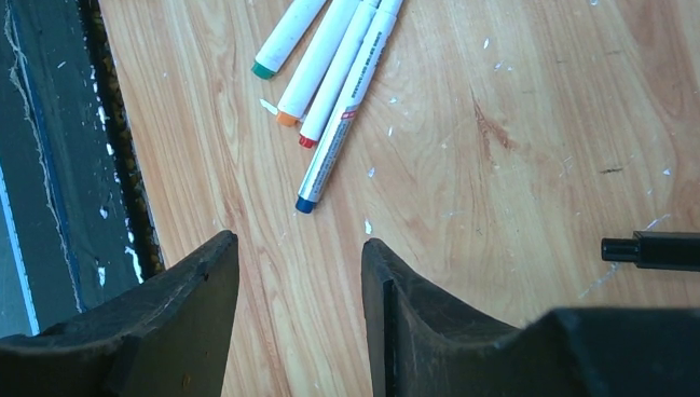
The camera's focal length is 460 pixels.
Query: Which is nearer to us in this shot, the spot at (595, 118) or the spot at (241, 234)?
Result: Looks like the spot at (595, 118).
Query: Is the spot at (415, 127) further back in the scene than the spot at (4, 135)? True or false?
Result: false
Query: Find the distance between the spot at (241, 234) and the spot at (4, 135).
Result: Looks like 21.9 cm.
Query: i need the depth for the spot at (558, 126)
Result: Around 18.9 cm.
